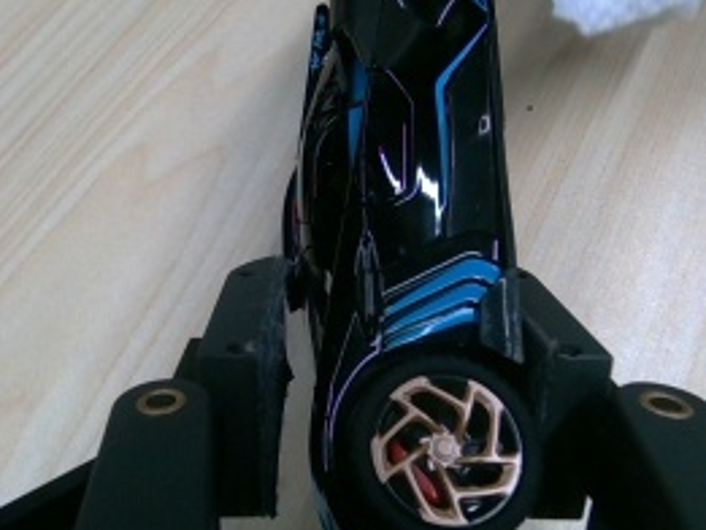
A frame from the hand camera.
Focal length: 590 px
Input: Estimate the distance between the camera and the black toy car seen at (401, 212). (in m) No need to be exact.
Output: 0.08 meters
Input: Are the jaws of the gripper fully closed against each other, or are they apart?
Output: The jaws of the gripper are apart.
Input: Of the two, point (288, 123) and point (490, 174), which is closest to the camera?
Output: Point (490, 174)
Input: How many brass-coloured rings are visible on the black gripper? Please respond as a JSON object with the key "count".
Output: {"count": 2}
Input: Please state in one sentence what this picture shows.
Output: The picture shows a glossy black toy car with blue markings positioned between the jaws of a black gripper, above a pale wood-grain surface.
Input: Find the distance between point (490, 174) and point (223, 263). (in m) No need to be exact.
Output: 0.09 meters
